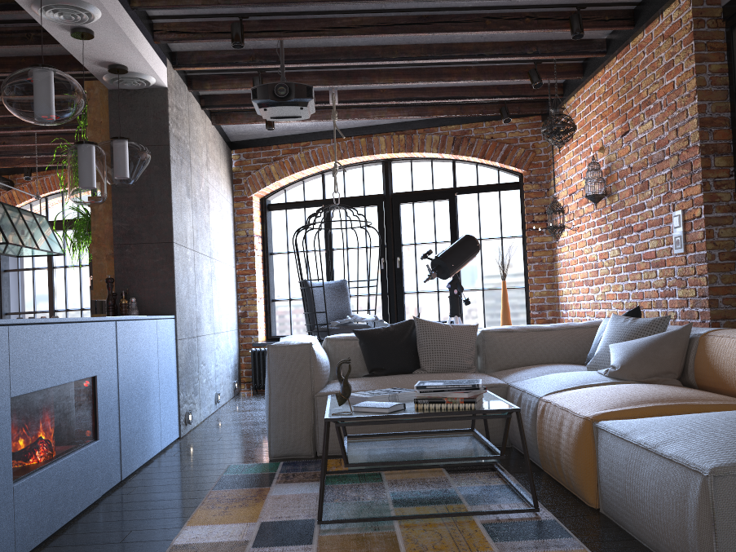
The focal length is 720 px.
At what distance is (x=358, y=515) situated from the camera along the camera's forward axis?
2.83 m

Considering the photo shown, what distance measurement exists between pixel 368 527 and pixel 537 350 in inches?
96.0

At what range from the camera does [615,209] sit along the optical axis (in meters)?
5.38

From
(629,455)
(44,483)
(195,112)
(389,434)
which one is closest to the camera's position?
(629,455)

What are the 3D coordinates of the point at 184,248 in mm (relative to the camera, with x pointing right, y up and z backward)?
(-1344, 203, -5309)

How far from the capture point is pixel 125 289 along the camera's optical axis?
494 cm

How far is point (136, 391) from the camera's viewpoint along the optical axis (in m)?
3.95

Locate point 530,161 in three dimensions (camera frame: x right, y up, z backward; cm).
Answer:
(158, 112, -707)

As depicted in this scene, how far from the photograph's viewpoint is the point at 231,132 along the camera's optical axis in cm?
756

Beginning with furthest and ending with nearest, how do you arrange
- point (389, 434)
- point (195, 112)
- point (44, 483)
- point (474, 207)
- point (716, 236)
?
point (474, 207)
point (195, 112)
point (716, 236)
point (389, 434)
point (44, 483)

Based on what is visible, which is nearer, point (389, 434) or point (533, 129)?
point (389, 434)

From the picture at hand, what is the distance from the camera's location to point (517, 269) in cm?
4433

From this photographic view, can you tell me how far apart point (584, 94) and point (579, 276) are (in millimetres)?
1520

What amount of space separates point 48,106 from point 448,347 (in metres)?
2.64

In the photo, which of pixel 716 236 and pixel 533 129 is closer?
pixel 716 236

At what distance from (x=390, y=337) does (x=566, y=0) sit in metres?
2.42

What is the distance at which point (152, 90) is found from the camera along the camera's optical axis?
5.01 metres

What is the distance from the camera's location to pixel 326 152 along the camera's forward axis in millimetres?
7639

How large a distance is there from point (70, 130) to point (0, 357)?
5384mm

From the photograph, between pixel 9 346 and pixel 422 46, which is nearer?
pixel 9 346

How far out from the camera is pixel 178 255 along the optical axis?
508 centimetres

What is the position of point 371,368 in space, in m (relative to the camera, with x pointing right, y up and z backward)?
(0.02, -0.59, -4.61)

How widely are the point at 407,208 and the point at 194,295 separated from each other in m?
40.6
